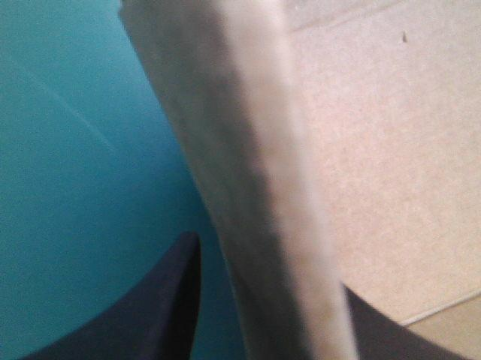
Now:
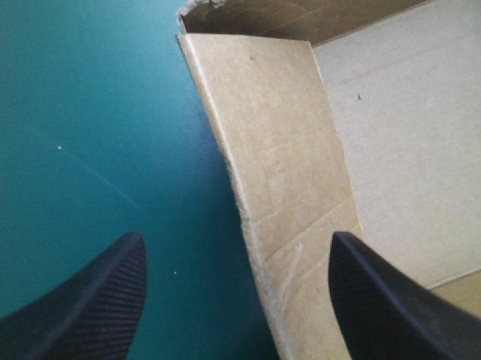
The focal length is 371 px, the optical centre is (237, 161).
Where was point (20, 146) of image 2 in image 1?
out of view
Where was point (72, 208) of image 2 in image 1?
[12, 134]
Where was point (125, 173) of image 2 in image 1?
[89, 91]
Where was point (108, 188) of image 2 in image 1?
[64, 111]
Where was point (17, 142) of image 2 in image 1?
out of view
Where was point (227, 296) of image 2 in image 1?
[222, 265]
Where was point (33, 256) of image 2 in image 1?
out of view
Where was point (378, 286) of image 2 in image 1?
on the gripper
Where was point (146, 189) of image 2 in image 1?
[119, 116]
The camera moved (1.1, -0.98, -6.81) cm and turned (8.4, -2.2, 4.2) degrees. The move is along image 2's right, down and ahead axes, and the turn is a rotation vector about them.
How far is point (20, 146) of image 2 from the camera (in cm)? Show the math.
Match in image 1: out of view, so can't triangulate
Depth by eye ~ 24.4 cm
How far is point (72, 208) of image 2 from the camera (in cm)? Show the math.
Match in image 1: (12, 134)
Lens distortion: small
Without the rotation = (12, 134) rotated by (-8.4, 2.2, -4.2) degrees = (31, 204)
Disparity in x = 31 - 72 = -41 px
Pixels from centre = 31 - 237 = -206 px
Depth = (focal length * move right - pixels from centre * move ahead) / disparity = (371 * 1.1 - (-206) * (-6.81)) / (-41) = (408.1 - 1402.86) / (-41) = -994.76 / (-41) = 24.3 cm
